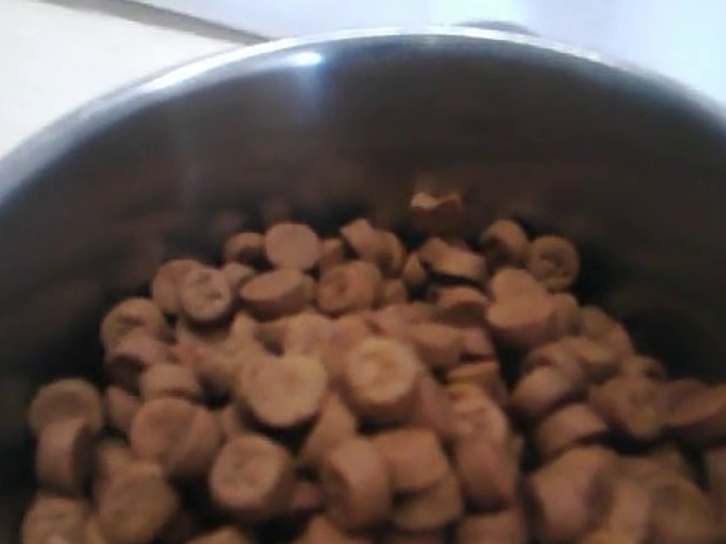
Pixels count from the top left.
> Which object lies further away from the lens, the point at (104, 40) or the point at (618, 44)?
The point at (104, 40).
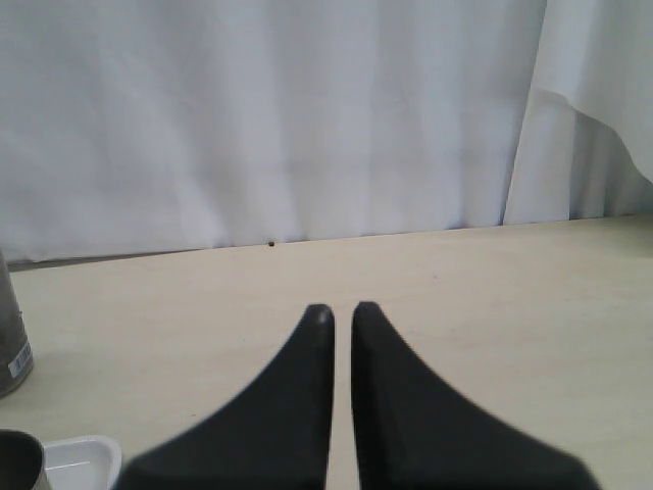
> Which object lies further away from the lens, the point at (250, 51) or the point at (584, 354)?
The point at (250, 51).
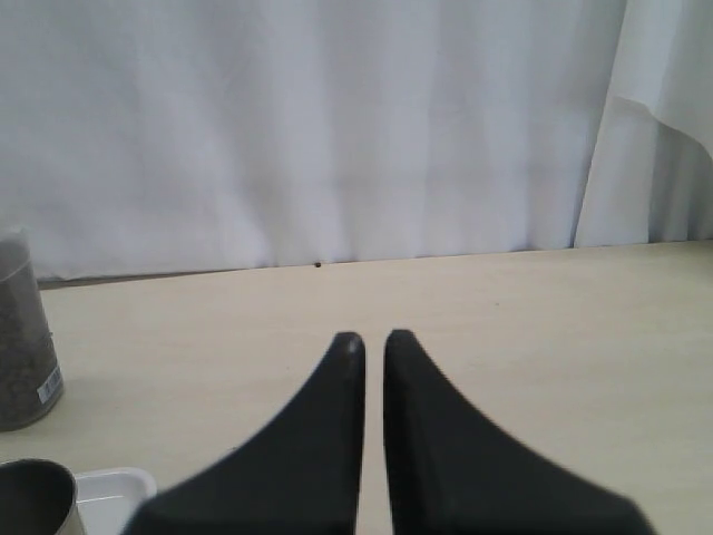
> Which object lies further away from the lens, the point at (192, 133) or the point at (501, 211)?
The point at (501, 211).
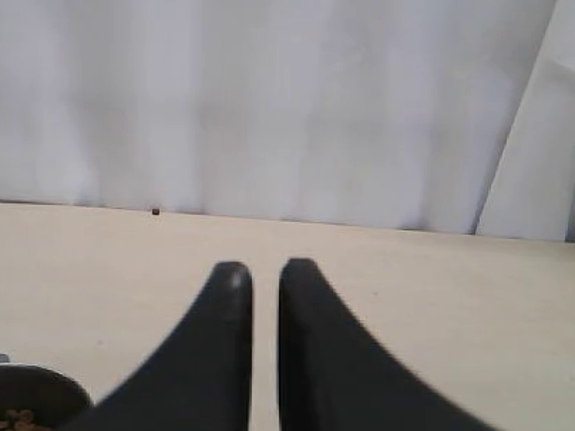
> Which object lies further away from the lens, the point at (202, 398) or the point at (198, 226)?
The point at (198, 226).
